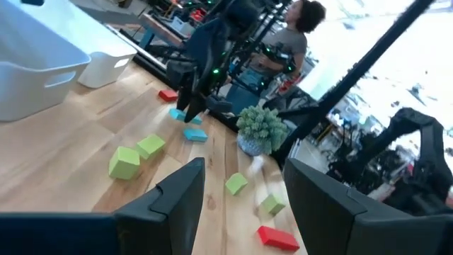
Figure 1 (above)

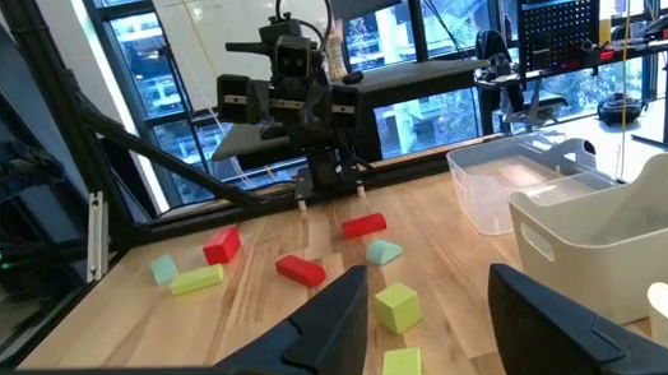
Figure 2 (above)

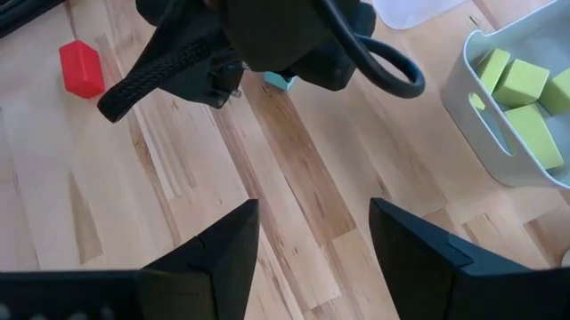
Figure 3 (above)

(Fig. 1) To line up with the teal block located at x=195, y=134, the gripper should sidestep left.
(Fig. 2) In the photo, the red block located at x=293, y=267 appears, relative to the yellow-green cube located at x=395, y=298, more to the left.
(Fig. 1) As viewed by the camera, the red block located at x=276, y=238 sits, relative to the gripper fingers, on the right.
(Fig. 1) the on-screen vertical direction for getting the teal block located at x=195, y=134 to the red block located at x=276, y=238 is down
